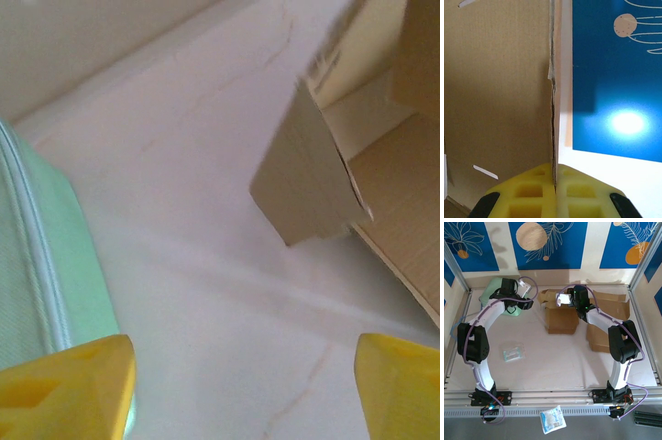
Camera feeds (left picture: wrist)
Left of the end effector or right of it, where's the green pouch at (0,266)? left
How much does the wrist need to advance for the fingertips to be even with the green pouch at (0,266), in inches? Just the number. 3.0
